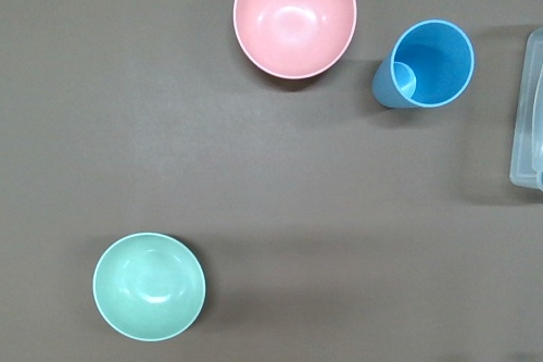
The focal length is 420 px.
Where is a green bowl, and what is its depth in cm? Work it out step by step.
Pixel: (150, 288)
Opposite edges: (92, 286), (205, 286)
Span in pixels = 205 - 92 = 113 px
Physical span ~ 14.0 cm
Depth = focal length * physical span / span in pixels = 420 * 14.0 / 113 = 52.0 cm
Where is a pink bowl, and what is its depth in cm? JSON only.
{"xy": [295, 20], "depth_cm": 49.4}
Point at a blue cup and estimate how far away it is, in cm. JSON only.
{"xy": [427, 66], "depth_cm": 48.1}
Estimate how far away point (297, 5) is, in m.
0.489
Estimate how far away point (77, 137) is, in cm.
52.9
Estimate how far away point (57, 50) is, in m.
0.513
